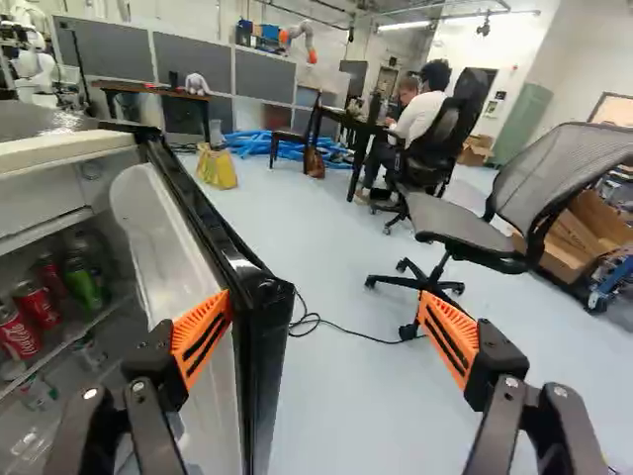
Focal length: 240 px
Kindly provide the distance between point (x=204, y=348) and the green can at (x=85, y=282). 0.58 m
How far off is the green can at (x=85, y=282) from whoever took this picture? 0.50 m
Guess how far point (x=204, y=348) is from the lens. 0.14 m
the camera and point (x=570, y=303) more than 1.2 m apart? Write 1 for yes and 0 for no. 1
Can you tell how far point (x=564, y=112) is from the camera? 5.26 m
